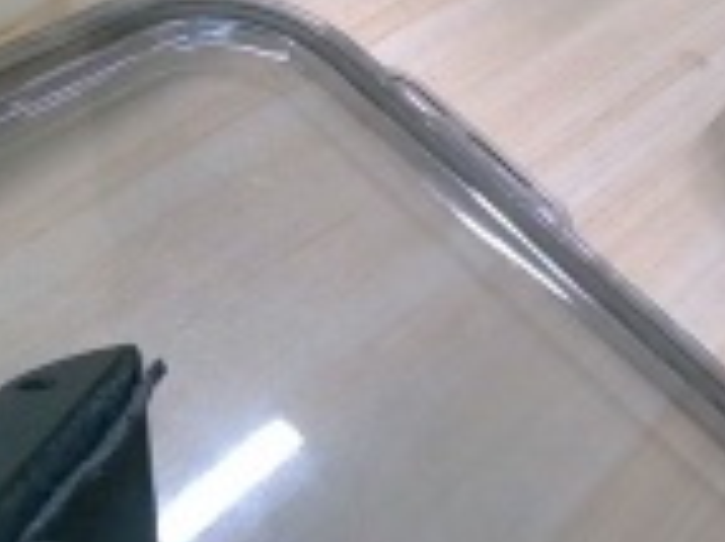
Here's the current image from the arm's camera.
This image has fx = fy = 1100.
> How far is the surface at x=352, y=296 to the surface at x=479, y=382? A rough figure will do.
roughly 2cm
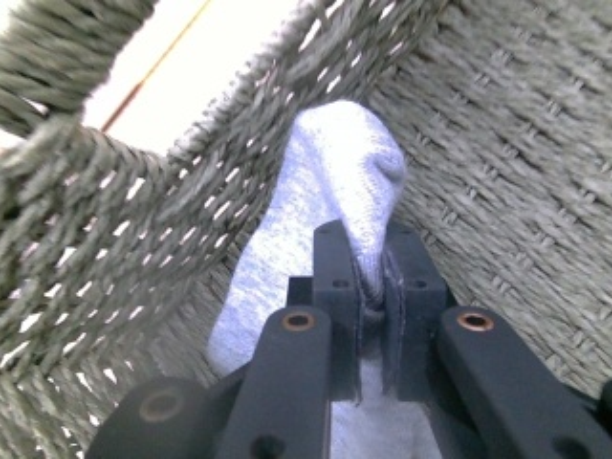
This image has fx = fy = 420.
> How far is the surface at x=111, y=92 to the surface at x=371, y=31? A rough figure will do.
roughly 14cm
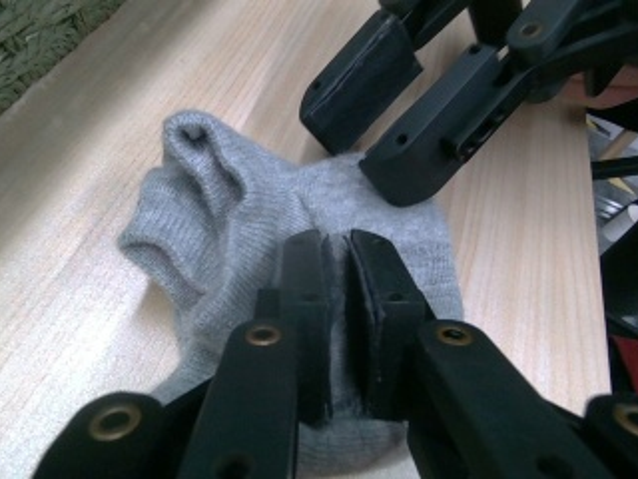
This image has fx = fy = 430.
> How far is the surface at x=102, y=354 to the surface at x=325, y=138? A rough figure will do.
roughly 8cm
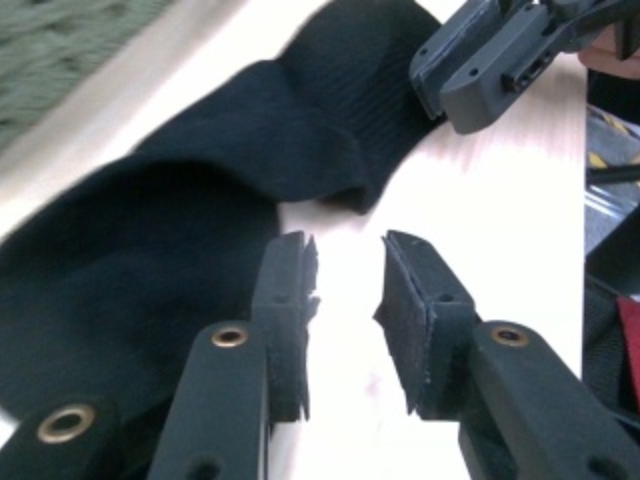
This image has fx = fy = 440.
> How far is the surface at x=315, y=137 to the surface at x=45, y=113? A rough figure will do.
roughly 9cm
